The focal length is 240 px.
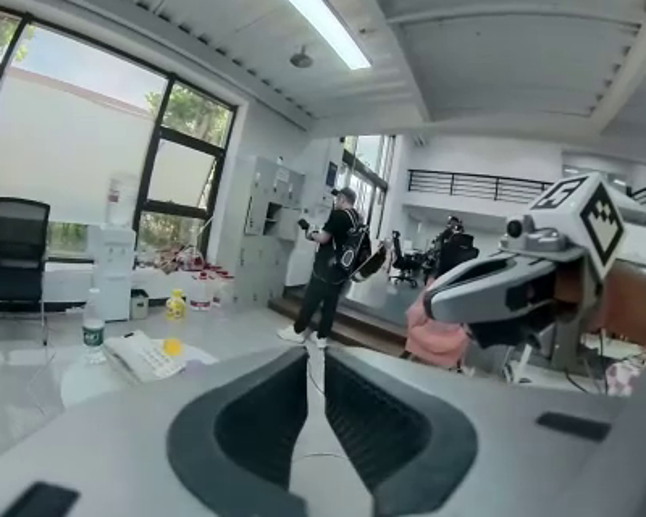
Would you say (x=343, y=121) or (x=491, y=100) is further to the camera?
(x=343, y=121)

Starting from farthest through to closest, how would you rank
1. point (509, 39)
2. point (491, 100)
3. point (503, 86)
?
point (491, 100)
point (503, 86)
point (509, 39)

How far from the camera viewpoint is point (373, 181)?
6.730 meters

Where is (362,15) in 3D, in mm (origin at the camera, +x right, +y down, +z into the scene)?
(345, -1912, 1363)

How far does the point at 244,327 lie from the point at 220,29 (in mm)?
3130

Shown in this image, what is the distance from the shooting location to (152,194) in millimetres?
2312

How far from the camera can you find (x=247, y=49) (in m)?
1.976

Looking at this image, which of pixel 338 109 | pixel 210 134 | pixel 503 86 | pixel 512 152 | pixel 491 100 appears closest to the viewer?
pixel 503 86

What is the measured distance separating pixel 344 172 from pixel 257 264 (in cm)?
346.0

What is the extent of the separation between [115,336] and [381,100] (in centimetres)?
380.1

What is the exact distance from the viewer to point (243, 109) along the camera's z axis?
2.725m

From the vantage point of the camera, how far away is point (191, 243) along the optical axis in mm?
2849

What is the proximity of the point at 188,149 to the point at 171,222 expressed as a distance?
2.988 ft

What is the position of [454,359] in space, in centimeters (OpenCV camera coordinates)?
(115.8, 91.5, 198.7)

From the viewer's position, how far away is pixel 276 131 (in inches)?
124.93

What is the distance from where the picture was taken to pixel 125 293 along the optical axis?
1.825 meters

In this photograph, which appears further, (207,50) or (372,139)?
(372,139)

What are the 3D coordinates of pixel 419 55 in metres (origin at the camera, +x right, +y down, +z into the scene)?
(0.921, -1.835, 1.707)

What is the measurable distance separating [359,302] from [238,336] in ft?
5.886

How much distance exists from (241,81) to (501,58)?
2.792 m

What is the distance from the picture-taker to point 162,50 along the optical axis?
1619 millimetres

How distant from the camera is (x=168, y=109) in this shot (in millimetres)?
2159
